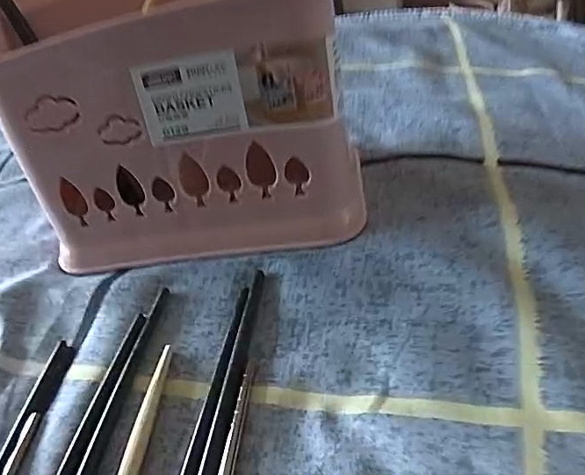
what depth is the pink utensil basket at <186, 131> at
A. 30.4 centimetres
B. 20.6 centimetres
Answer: B
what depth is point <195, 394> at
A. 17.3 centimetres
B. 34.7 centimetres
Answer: A
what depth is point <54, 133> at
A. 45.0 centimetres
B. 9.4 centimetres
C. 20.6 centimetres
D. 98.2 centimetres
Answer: C
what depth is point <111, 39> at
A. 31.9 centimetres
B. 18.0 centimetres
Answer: B
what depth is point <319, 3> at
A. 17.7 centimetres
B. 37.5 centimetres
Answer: A
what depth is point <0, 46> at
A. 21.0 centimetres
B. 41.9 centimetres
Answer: A
